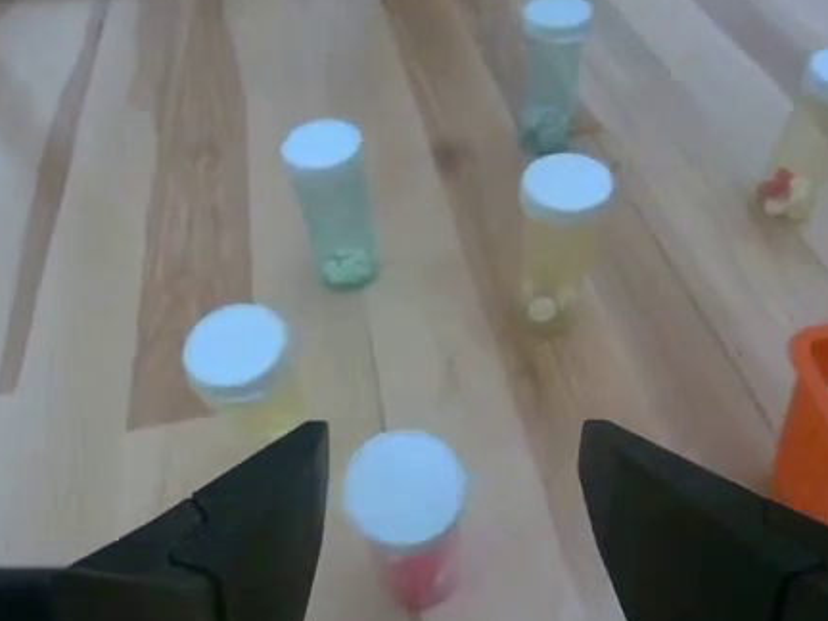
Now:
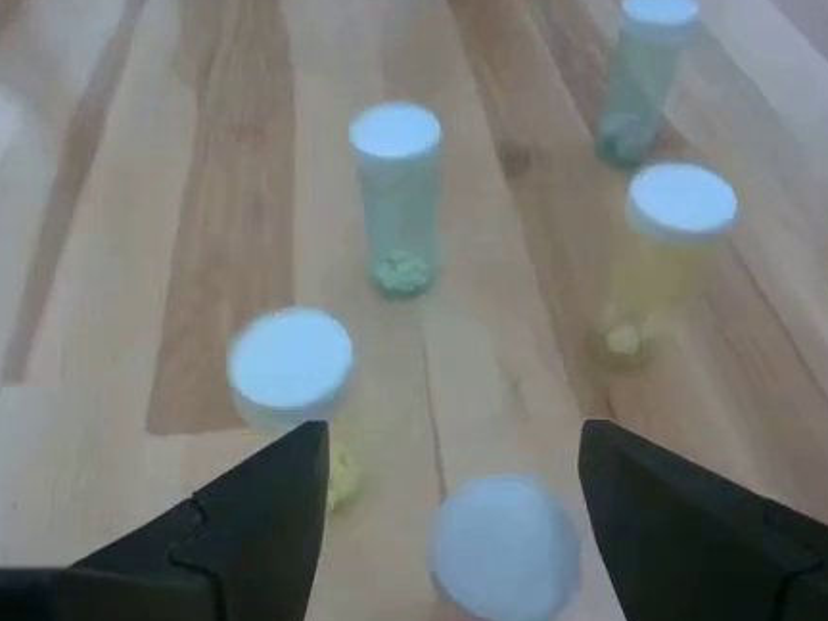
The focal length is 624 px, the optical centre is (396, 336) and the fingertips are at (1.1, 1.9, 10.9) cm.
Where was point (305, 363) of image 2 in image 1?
[246, 352]
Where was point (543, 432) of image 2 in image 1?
[475, 400]
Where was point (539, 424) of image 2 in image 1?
[471, 393]
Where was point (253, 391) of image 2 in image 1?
[204, 377]
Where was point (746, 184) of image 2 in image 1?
[654, 163]
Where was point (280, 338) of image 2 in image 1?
[222, 332]
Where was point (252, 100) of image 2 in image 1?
[205, 121]
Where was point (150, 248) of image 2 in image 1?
[121, 263]
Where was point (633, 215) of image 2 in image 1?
[526, 203]
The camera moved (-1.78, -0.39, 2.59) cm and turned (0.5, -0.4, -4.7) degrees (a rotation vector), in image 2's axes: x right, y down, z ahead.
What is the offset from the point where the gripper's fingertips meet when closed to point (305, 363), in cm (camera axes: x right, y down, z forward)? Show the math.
In image 1: (246, 352)
Lens distortion: small
Corrected for the turn = (246, 352) rotated by (-0.5, 0.4, 4.7) degrees = (250, 345)
Parallax in x = 250 - 305 = -55 px
Pixels from centre = 250 - 396 = -146 px
Depth = (focal length * move right - pixels from centre * move ahead) / parallax = (624 * (-1.78) - (-146) * 2.59) / (-55) = (-1110.72 - (-378.14)) / (-55) = -732.58 / (-55) = 13.3 cm
Right of the camera = (x - centre x) * depth / focal length = (305 - 396) * 13.3 / 624 = -1.9 cm
Down from the camera = (y - centre y) * depth / focal length = (363 - 336) * 13.3 / 624 = 0.6 cm
Offset = (right, down, depth) - fingertips = (-1.9, 0.6, 13.3) - (1.1, 1.9, 10.9) = (-3.0, -1.3, 2.4) cm
Between the fingers? no
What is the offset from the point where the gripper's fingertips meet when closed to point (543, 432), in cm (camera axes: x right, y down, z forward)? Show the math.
In image 1: (475, 400)
Lens distortion: small
Corrected for the turn = (475, 400) rotated by (-0.5, 0.4, 4.7) degrees = (474, 412)
Parallax in x = 474 - 543 = -69 px
Pixels from centre = 474 - 396 = 78 px
Depth = (focal length * move right - pixels from centre * move ahead) / parallax = (624 * (-1.78) - 78 * 2.59) / (-69) = (-1110.72 - 202.02) / (-69) = -1312.74 / (-69) = 19.0 cm
Right of the camera = (x - centre x) * depth / focal length = (543 - 396) * 19.0 / 624 = 4.5 cm
Down from the camera = (y - centre y) * depth / focal length = (432 - 336) * 19.0 / 624 = 2.9 cm
Offset = (right, down, depth) - fingertips = (4.5, 2.9, 19.0) - (1.1, 1.9, 10.9) = (3.4, 1.0, 8.1) cm
Between the fingers? no
